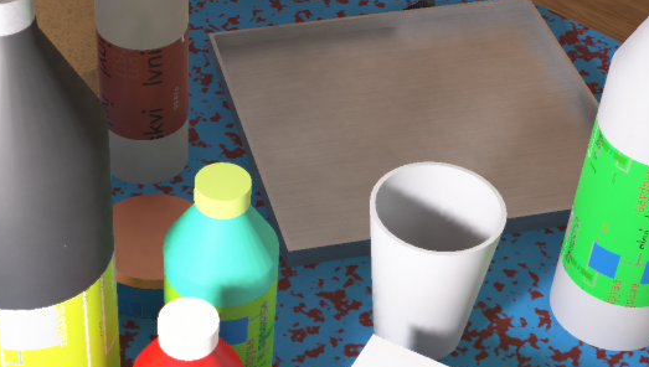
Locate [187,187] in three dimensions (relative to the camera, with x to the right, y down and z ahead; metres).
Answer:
(-0.094, 0.003, 0.959)

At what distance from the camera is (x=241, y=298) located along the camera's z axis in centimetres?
75.3

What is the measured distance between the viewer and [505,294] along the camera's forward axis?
905 millimetres

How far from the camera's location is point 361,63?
1.070 m

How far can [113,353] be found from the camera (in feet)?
2.397

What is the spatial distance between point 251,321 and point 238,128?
0.260 metres

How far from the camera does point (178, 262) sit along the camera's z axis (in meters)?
0.749

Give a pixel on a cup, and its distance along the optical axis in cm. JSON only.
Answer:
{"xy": [423, 280], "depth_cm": 79.8}

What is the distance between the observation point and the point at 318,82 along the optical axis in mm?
1050

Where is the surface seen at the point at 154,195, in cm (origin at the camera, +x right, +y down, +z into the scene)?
(-11.0, 0.8, 90.0)

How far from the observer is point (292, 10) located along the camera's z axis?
1.121m

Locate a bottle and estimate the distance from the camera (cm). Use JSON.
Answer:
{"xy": [228, 268], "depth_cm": 74.2}

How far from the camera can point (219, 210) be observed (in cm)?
72.8
